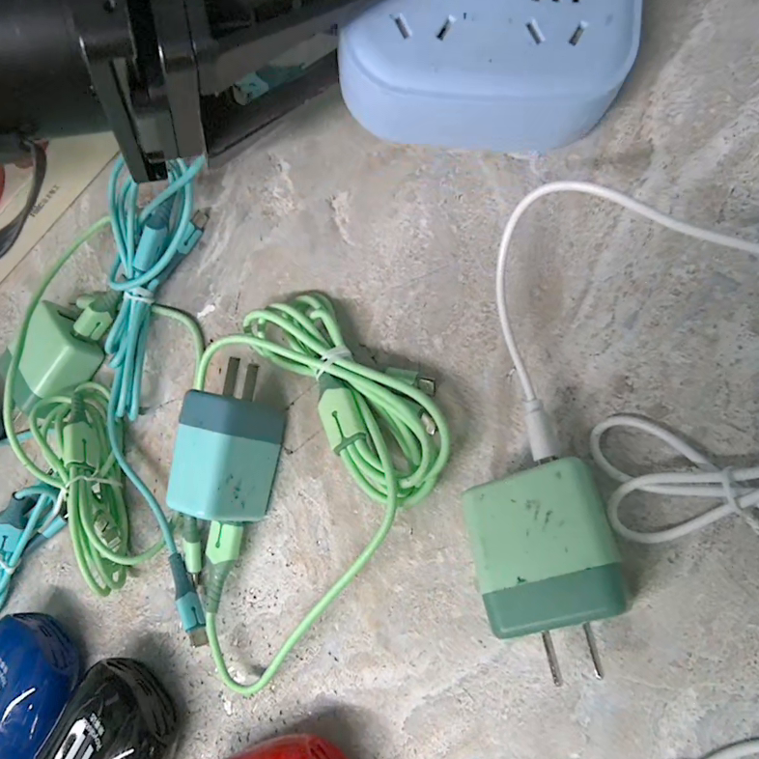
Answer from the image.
Operator: Checking: how far is the green adapter at 548,564 from my camera right now (cm)? Number only.
Robot: 19.9
Operator: Tell me how wide the green adapter at 548,564 is. Give it in cm. Number only.
Robot: 4.2
